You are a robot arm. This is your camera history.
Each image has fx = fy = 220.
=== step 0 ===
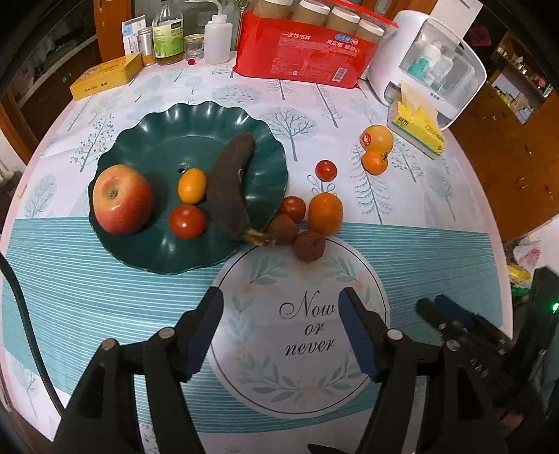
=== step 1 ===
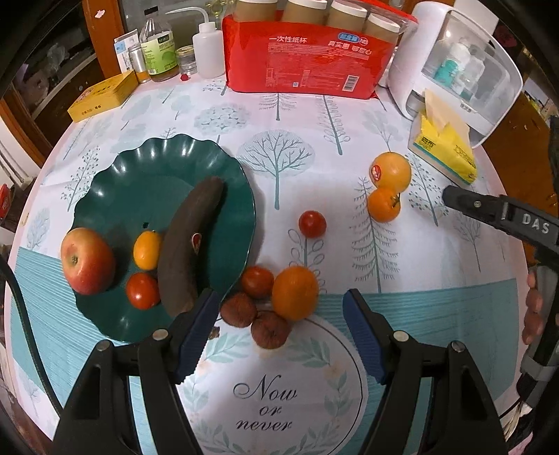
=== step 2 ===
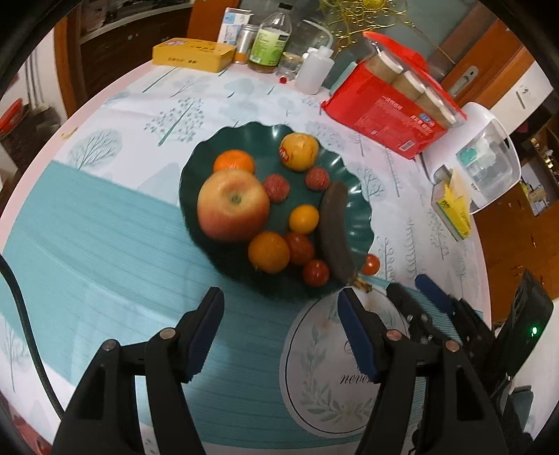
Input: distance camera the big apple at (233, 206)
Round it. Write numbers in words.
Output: Seventeen centimetres
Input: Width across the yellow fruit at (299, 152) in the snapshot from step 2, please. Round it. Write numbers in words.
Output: Five centimetres
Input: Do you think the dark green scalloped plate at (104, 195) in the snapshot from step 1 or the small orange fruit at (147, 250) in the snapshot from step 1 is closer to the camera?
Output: The small orange fruit
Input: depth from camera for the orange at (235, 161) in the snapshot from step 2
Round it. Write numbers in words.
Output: Twenty-two centimetres
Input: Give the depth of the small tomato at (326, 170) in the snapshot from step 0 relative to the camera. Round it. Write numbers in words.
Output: Twenty-five centimetres
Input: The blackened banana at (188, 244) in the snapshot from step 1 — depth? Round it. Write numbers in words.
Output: Seventeen centimetres
